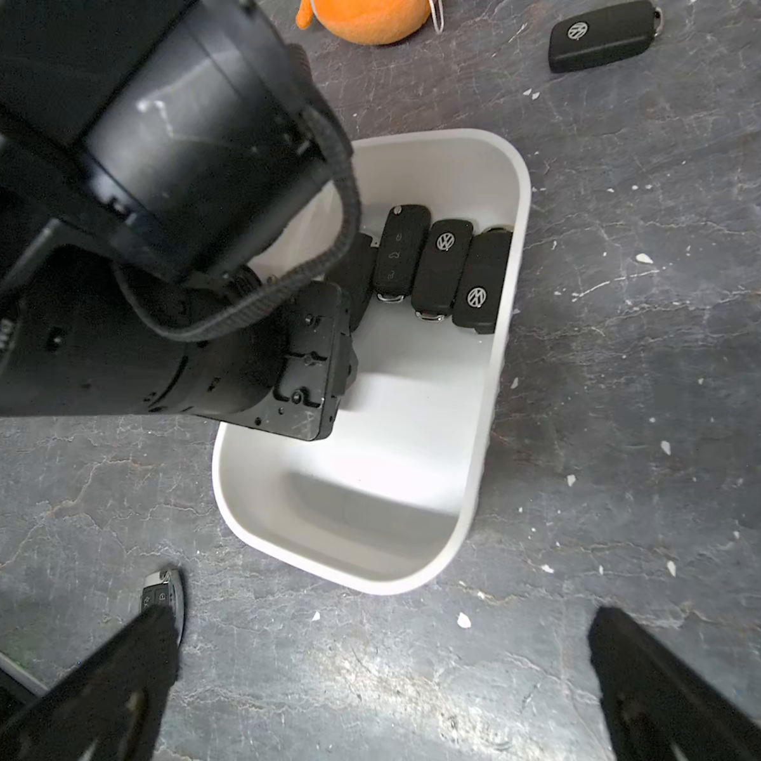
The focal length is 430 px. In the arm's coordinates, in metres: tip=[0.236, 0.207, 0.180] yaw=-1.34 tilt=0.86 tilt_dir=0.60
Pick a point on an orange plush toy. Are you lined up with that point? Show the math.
Orange plush toy: pixel (363, 27)
Where the gripper would land if it went straight down: (506, 569)
Offset right in the picture ≈ -0.073 m
Offset up in the picture ≈ 0.373 m
Picture right, in the arm's axes = (cos(yaw), sin(yaw)) = (cos(-1.34), sin(-1.34)) = (0.229, -0.973)
Picture up, in the arm's axes = (-sin(yaw), cos(yaw)) = (0.973, 0.229)
Move = offset right × picture right + offset up × picture up = -0.073 × (0.229, -0.973) + 0.373 × (0.973, 0.229) = (0.346, 0.156) m
New position = tip + move = (0.236, 0.207) + (0.346, 0.156) = (0.582, 0.363) m
Distance to move = √(0.346² + 0.156²) = 0.380 m
Lined up (within 0.02 m)? 0.380 ≥ 0.02, so no
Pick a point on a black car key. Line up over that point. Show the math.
Black car key: pixel (612, 33)
Where the gripper would land if it went straight down: (506, 569)
Offset right in the picture ≈ 0.098 m
Offset up in the picture ≈ 0.313 m
Picture right, in the arm's axes = (cos(yaw), sin(yaw)) = (cos(-1.34), sin(-1.34)) = (0.229, -0.973)
Picture up, in the arm's axes = (-sin(yaw), cos(yaw)) = (0.973, 0.229)
Move = offset right × picture right + offset up × picture up = 0.098 × (0.229, -0.973) + 0.313 × (0.973, 0.229) = (0.327, -0.024) m
New position = tip + move = (0.236, 0.207) + (0.327, -0.024) = (0.563, 0.183) m
Distance to move = √(0.327² + (-0.024)²) = 0.328 m
Lined up to begin with (within 0.02 m)? 0.328 ≥ 0.02, so no
